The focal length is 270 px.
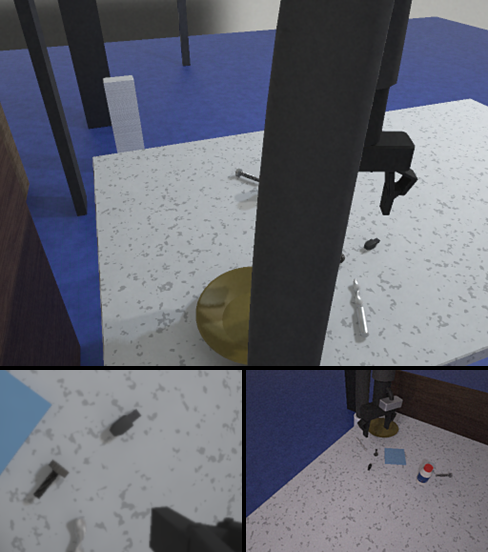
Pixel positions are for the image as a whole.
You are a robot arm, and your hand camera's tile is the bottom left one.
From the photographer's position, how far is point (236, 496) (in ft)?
0.984

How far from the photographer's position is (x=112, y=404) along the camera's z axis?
0.823 feet

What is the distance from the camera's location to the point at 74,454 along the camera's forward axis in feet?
0.807

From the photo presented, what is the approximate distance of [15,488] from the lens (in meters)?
0.234

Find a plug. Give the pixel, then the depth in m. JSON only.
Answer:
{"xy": [124, 423], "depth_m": 0.243}

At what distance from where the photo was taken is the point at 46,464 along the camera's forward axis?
0.787 ft

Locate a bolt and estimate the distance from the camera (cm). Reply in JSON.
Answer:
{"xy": [51, 477], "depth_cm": 23.0}

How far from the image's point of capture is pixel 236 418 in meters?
0.290

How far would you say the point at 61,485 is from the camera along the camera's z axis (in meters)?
0.245

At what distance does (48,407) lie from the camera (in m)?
0.229
